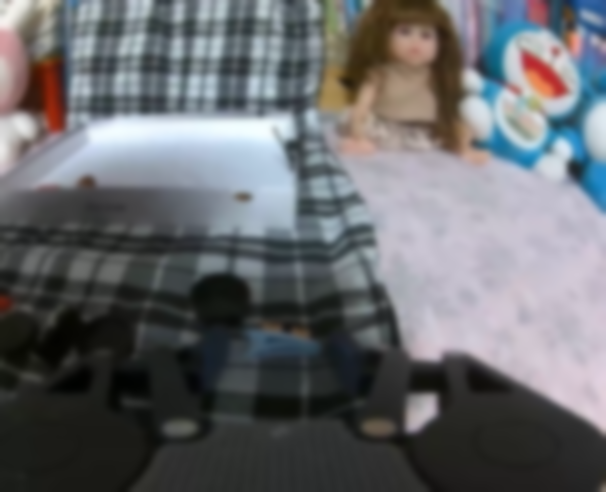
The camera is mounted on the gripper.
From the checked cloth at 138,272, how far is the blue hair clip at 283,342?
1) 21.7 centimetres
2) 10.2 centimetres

2)

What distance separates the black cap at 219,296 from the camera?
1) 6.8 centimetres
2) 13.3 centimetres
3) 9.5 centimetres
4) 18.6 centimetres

4)

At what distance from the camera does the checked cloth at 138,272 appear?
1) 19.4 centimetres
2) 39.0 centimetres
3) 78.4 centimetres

1)

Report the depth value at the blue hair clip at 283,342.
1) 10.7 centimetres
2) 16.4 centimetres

2)

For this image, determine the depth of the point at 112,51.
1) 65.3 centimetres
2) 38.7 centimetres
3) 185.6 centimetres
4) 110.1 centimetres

2)

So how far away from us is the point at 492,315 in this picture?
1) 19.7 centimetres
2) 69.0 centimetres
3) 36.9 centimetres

1)

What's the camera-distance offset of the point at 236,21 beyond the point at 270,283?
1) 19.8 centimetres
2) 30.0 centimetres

1)

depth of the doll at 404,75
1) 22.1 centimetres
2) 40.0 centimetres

2)

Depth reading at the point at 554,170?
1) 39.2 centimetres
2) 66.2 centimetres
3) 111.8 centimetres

1)

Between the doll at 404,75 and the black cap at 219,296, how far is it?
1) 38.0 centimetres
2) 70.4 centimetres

1)

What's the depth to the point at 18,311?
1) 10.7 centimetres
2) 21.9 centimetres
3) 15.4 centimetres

3)

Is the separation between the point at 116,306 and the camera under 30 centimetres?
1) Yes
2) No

1)

